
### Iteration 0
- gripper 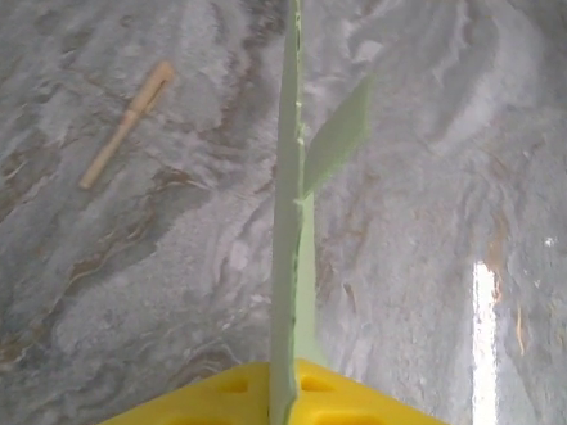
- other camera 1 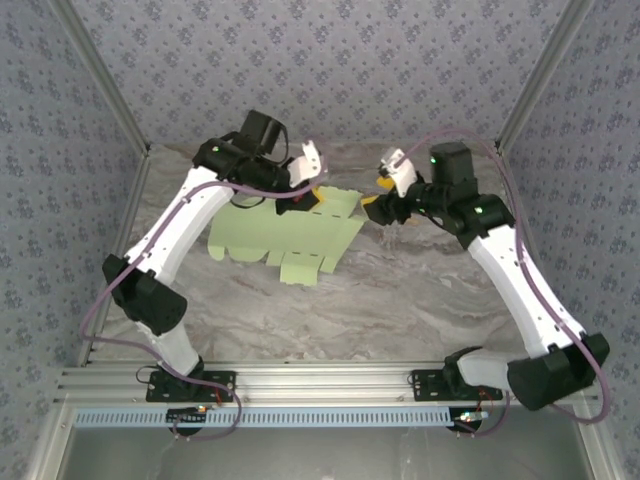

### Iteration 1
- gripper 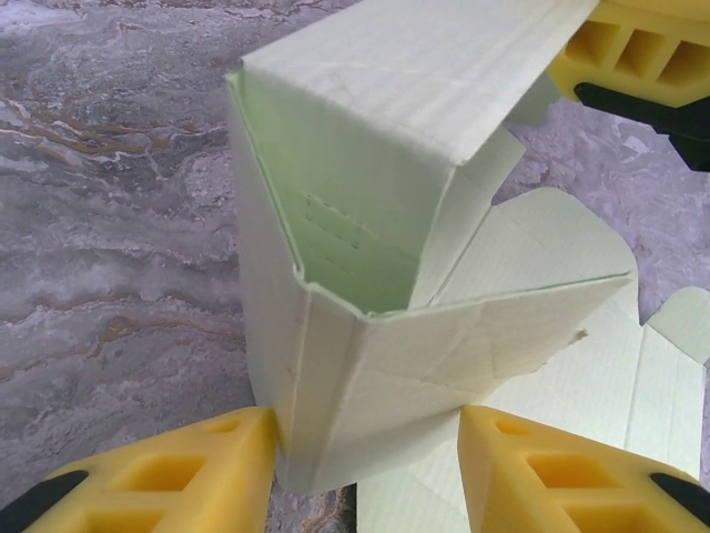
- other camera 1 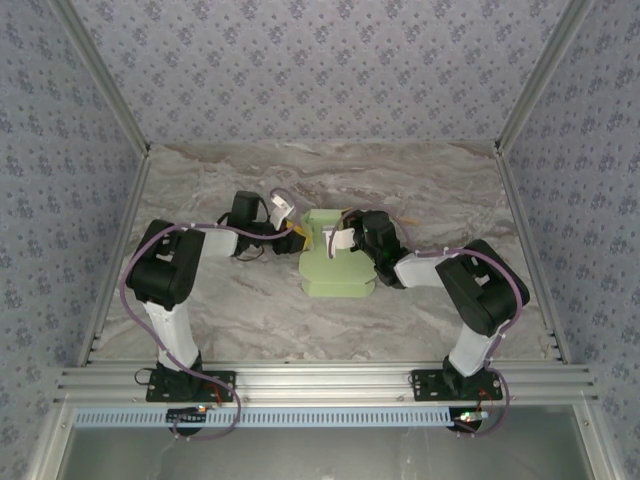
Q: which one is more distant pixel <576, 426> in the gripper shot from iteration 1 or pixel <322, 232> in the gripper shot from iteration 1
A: pixel <576, 426> in the gripper shot from iteration 1
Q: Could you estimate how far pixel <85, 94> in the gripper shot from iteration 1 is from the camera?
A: about 16.8 centimeters
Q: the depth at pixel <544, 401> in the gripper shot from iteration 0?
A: about 37.4 centimeters
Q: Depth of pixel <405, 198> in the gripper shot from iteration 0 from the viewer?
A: about 42.7 centimeters
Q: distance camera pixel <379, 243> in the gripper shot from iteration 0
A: about 41.2 centimeters
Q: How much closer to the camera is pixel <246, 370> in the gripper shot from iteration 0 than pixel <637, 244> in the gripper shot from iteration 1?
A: 19.8 centimeters
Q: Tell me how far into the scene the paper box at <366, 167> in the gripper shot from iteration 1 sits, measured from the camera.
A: about 6.1 centimeters
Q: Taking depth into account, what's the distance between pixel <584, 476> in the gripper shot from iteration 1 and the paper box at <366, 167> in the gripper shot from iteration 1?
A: about 5.9 centimeters
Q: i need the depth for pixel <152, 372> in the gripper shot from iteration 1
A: about 12.9 centimeters
